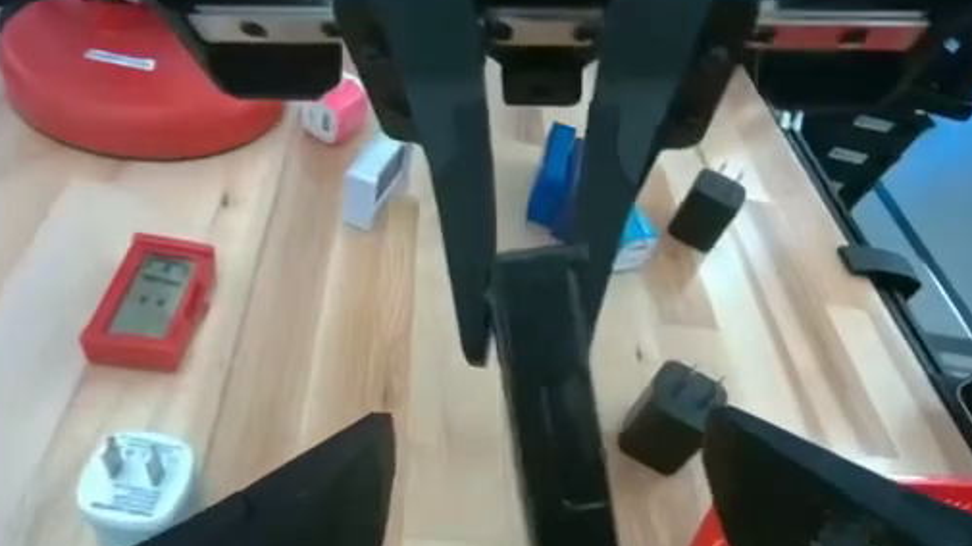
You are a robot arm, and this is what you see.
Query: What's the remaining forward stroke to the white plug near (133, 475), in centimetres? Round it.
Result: I'd say 7 cm.
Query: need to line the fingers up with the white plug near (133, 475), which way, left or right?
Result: Left, I think.
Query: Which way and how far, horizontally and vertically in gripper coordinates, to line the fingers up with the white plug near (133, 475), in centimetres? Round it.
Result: The gripper should go 13 cm left and 6 cm down.
